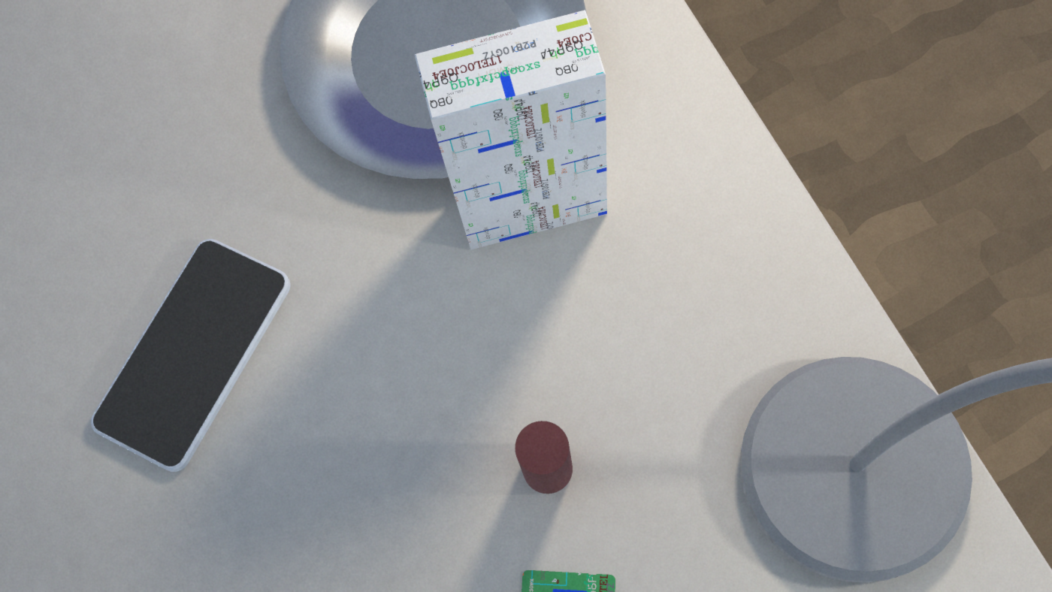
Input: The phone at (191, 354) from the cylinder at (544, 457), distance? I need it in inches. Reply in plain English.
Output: The distance from the phone at (191, 354) to the cylinder at (544, 457) is 9.5 inches.
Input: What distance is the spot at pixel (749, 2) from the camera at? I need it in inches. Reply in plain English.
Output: The distance from the camera to the spot at pixel (749, 2) is 66.2 inches.
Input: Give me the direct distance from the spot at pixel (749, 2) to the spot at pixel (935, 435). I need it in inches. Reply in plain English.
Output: A string stretched from the spot at pixel (749, 2) to the spot at pixel (935, 435) would measure 43.3 inches.
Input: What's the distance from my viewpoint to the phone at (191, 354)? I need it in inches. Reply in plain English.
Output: From the lens, the phone at (191, 354) is about 29.7 inches away.
